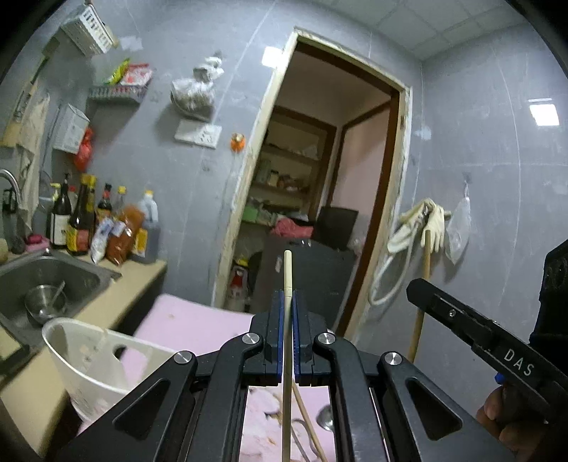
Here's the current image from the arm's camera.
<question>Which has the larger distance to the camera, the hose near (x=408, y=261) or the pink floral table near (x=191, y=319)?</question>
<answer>The hose</answer>
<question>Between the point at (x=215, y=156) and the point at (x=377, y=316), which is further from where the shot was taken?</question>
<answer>The point at (x=377, y=316)</answer>
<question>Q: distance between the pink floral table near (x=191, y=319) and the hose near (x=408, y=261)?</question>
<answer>90 cm</answer>
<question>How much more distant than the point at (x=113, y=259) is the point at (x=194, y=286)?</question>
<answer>26 cm</answer>
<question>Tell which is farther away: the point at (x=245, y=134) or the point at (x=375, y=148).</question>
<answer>The point at (x=375, y=148)</answer>
